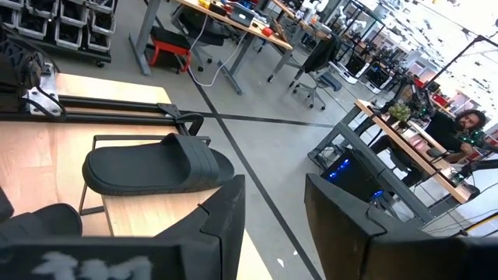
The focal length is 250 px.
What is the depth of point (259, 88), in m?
3.560
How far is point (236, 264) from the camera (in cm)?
8.4
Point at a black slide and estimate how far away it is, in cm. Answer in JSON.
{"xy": [172, 166], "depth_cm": 39.9}
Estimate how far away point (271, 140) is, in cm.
274.7
